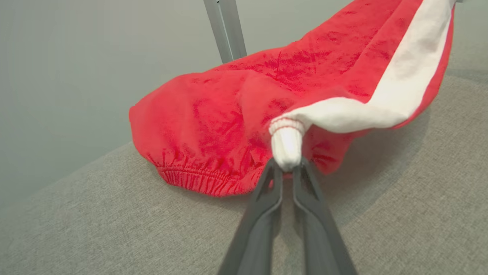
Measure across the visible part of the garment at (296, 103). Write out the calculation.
Real size ≈ 25.0 cm
Opposite edges: (157, 170), (452, 30)
Size in pixels = √((452 − 157)² + (170 − 30)²) = 327 px
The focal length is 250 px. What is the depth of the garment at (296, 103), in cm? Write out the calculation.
Depth = focal length × real size / size in pixels = 250 × 25.0 / 327 = 19.1 cm
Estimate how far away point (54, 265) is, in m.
0.169
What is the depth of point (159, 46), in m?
0.513
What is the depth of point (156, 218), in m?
0.187
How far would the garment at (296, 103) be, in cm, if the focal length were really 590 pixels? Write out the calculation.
Depth = focal length × real size / size in pixels = 590 × 25.0 / 327 = 45.1 cm
